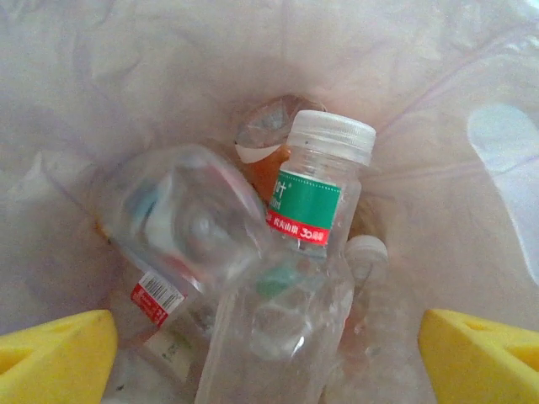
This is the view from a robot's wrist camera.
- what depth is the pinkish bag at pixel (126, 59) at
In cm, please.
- Depth: 15.0 cm.
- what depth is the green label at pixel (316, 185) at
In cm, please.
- Depth: 14.7 cm.
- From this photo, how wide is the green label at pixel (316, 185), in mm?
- Close to 30 mm.
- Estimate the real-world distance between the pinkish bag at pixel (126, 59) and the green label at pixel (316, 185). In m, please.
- 0.104 m or so.
